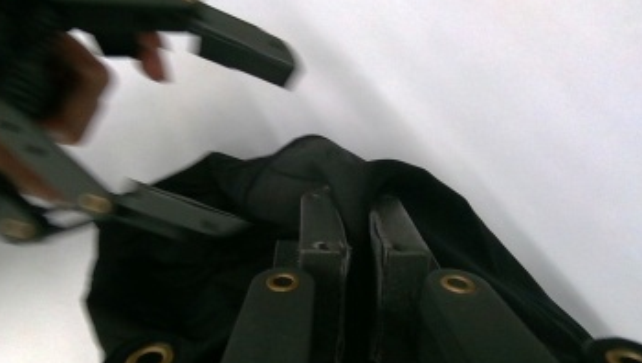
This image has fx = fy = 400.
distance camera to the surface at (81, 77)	7.0 in
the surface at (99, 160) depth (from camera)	11.6 in
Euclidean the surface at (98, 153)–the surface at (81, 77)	5.4 in
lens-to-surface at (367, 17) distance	11.6 in
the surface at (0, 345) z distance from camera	9.6 in
